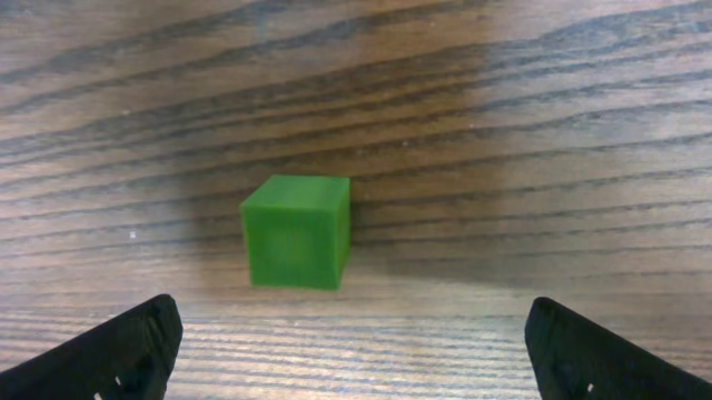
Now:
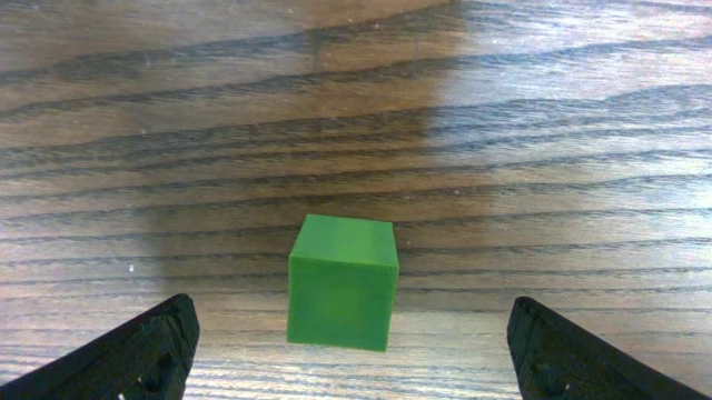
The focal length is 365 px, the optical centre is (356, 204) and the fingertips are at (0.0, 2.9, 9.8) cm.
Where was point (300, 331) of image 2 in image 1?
[260, 274]
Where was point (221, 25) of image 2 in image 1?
[176, 8]
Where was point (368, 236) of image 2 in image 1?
[320, 188]
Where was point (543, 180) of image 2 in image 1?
[488, 125]
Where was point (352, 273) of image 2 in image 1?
[296, 217]
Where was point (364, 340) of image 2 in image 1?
[314, 279]
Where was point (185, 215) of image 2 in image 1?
[169, 184]
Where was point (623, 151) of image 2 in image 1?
[565, 89]
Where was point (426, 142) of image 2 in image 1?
[369, 98]
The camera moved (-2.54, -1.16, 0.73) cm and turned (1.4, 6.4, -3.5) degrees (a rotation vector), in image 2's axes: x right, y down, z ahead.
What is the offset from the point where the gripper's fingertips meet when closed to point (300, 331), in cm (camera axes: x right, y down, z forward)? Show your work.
In image 1: (260, 274)
Lens distortion: small
Without the rotation = (260, 274) rotated by (-1.4, -6.4, 3.5) degrees = (210, 279)
Disparity in x = 210 - 300 = -90 px
Pixels from centre = 210 - 356 = -146 px
Depth = (focal length * move right - pixels from centre * move ahead) / disparity = (365 * (-2.54) - (-146) * 0.73) / (-90) = (-927.1 - (-106.58)) / (-90) = -820.52 / (-90) = 9.1 cm
Right of the camera = (x - centre x) * depth / focal length = (300 - 356) * 9.1 / 365 = -1.4 cm
Down from the camera = (y - centre y) * depth / focal length = (331 - 204) * 9.1 / 365 = 3.2 cm
Offset = (right, down, depth) - fingertips = (-1.4, 3.2, 9.1) - (0.0, 2.9, 9.8) = (-1.4, 0.3, -0.7) cm
Would closing now pinch that exact spot? yes
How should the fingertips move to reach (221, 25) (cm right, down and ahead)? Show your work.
In image 1: (176, 8)
Lens distortion: small
Without the rotation = (176, 8) rotated by (-1.4, -6.4, 3.5) degrees = (138, -5)
Disparity in x = 138 - 221 = -83 px
Pixels from centre = 138 - 356 = -218 px
Depth = (focal length * move right - pixels from centre * move ahead) / disparity = (365 * (-2.54) - (-218) * 0.73) / (-83) = (-927.1 - (-159.14)) / (-83) = -767.96 / (-83) = 9.3 cm
Right of the camera = (x - centre x) * depth / focal length = (221 - 356) * 9.3 / 365 = -3.4 cm
Down from the camera = (y - centre y) * depth / focal length = (25 - 204) * 9.3 / 365 = -4.6 cm
Offset = (right, down, depth) - fingertips = (-3.4, -4.6, 9.3) - (0.0, 2.9, 9.8) = (-3.4, -7.5, -0.5) cm
Would closing now pinch that exact spot? no
